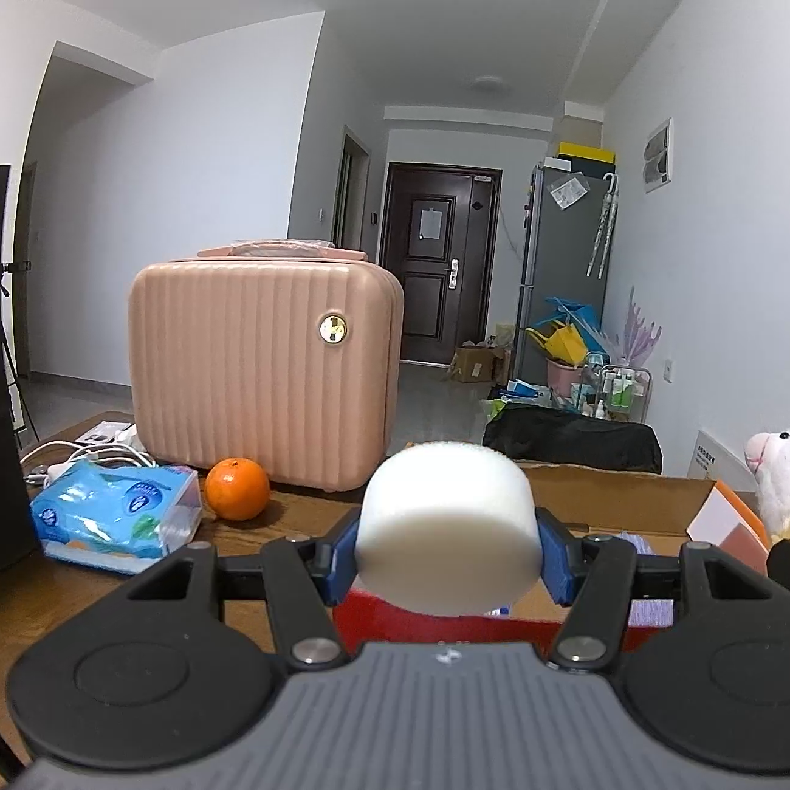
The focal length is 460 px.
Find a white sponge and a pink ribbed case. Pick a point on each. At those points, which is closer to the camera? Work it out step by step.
White sponge: pixel (448, 527), depth ≈ 11.9 cm
Pink ribbed case: pixel (235, 369), depth ≈ 41.7 cm
Compare the depths: 11.9 < 41.7
Answer: white sponge
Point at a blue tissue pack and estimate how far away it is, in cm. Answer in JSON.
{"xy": [120, 519], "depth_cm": 27.3}
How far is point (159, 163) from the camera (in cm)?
229.9
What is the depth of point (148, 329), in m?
0.41
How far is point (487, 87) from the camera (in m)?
3.23
